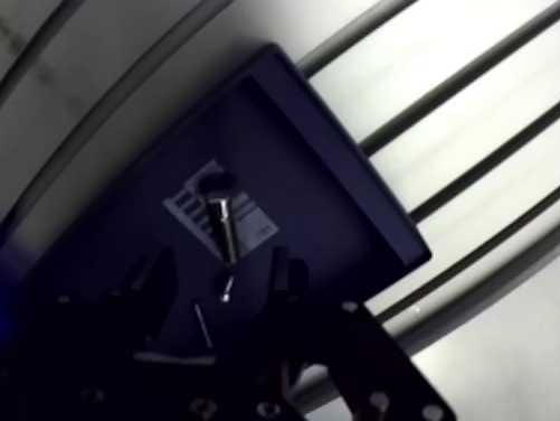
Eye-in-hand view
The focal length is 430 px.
Tell me the distance from the viewpoint to pixel x=153, y=131. Report lengths in mm. 200
does the camera sit more than 600 millimetres from pixel x=231, y=302
True or false? false
Compute the depth of pixel x=337, y=156 in camera coordinates. Report lengths in mm. 178
